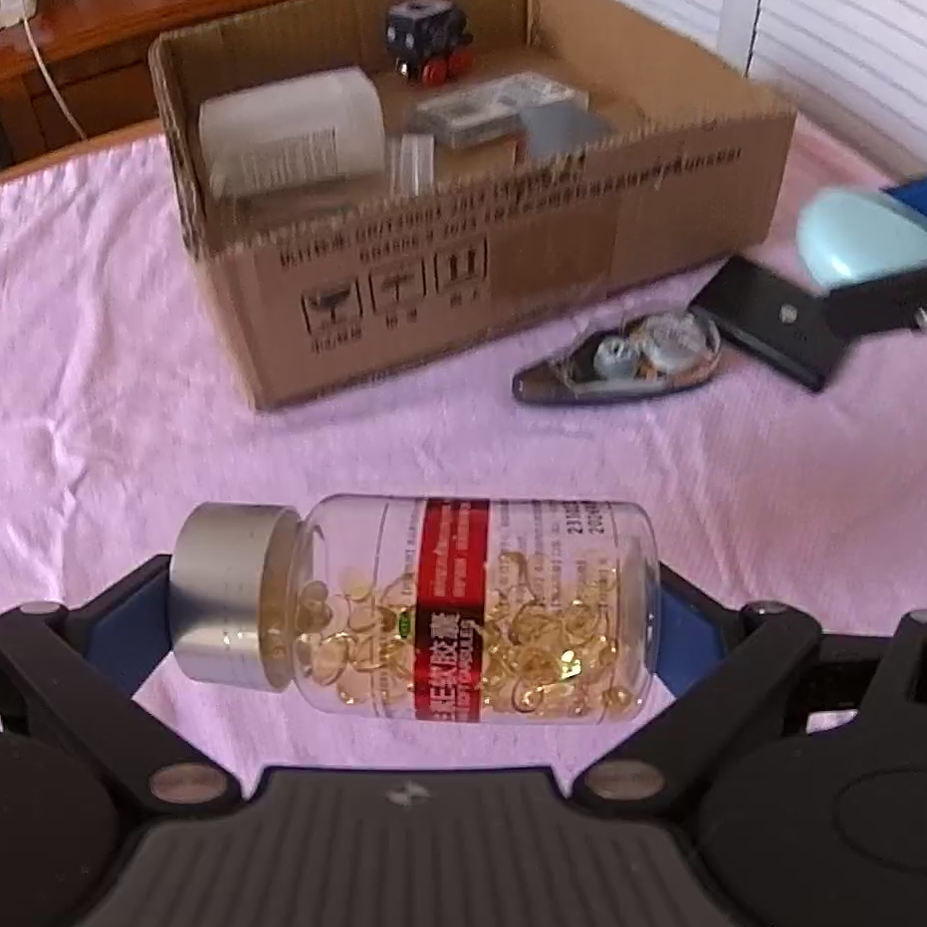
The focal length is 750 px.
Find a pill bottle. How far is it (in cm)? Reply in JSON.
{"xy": [466, 606], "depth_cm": 11.9}
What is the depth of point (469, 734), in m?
0.191
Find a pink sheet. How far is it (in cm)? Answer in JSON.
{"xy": [38, 357], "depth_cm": 30.3}
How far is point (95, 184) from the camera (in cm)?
39.5
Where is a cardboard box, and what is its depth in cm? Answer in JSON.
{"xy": [516, 278], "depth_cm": 27.0}
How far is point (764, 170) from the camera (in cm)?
27.9
